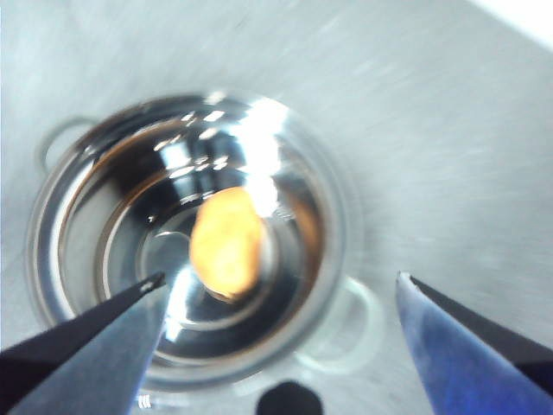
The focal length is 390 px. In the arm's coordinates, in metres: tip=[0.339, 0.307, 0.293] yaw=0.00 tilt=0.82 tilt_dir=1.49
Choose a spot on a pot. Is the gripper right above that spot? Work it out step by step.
Pot: pixel (52, 260)
Going straight down, the gripper lands at: (260, 337)
Gap right in the picture ≈ -0.152 m
Gap up in the picture ≈ 0.049 m
Picture right, in the arm's axes = (cos(yaw), sin(yaw)) = (cos(0.00), sin(0.00)) = (1.000, 0.000)
Picture up, in the arm's axes = (-sin(yaw), cos(yaw)) = (0.000, 1.000)
Move = gap right × picture right + gap up × picture up = -0.152 × (1.000, 0.000) + 0.049 × (0.000, 1.000) = (-0.152, 0.049) m
Target = tip + move = (0.339, 0.307) + (-0.152, 0.049) = (0.187, 0.356) m
Length of the move = √((-0.152)² + 0.049²) = 0.160 m
Lined up (within 0.02 m)? 0.160 ≥ 0.02, so no
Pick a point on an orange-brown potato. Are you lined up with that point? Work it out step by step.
Orange-brown potato: pixel (226, 243)
Going straight down, the gripper lands at: (260, 337)
Gap right in the picture ≈ -0.030 m
Gap up in the picture ≈ 0.073 m
Picture right, in the arm's axes = (cos(yaw), sin(yaw)) = (cos(0.00), sin(0.00)) = (1.000, 0.000)
Picture up, in the arm's axes = (-sin(yaw), cos(yaw)) = (0.000, 1.000)
Move = gap right × picture right + gap up × picture up = -0.030 × (1.000, 0.000) + 0.073 × (0.000, 1.000) = (-0.030, 0.073) m
Target = tip + move = (0.339, 0.307) + (-0.030, 0.073) = (0.309, 0.380) m
Length of the move = √((-0.030)² + 0.073²) = 0.079 m
Lined up (within 0.02 m)? 0.079 ≥ 0.02, so no
